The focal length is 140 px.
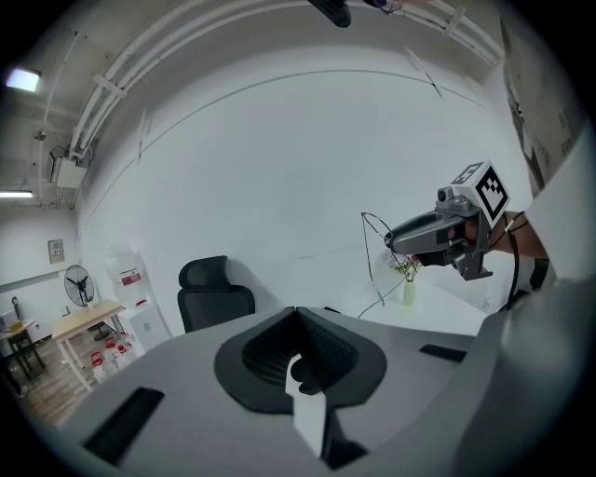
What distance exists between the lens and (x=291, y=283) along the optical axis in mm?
681

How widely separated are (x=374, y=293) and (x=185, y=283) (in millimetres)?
1002

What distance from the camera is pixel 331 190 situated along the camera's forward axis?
0.62 meters

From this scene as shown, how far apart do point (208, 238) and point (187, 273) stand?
227 mm

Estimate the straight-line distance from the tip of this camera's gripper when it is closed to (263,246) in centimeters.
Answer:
59.4

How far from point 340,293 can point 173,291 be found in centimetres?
111.0

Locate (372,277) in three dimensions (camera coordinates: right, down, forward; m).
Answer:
(0.361, 0.188, 0.623)

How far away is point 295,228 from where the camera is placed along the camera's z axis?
651 mm

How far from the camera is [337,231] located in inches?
24.88

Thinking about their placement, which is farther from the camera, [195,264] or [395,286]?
[195,264]

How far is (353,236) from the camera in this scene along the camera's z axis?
0.63 m

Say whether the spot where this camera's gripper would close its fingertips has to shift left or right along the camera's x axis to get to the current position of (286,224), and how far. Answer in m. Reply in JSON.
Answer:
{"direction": "left", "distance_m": 0.061}

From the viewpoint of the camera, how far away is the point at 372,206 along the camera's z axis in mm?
604

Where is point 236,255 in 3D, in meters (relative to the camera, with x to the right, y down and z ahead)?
(-0.322, 0.091, 0.697)

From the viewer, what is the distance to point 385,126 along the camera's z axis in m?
0.55

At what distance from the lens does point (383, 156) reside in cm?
57.2

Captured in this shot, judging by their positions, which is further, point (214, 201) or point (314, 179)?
point (214, 201)

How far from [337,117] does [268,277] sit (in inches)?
35.09

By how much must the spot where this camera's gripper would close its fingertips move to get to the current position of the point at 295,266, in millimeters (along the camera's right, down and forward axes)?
(-18, 85, 560)

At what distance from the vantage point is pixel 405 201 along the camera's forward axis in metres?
0.58

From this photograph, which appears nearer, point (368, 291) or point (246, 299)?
point (246, 299)

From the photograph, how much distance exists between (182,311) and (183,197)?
688 mm

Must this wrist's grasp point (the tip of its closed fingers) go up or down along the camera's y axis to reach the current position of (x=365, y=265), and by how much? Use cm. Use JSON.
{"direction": "down", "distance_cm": 8.0}

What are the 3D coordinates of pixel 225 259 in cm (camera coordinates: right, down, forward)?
(-34.8, 10.2, 63.4)

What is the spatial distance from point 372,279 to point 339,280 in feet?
0.53
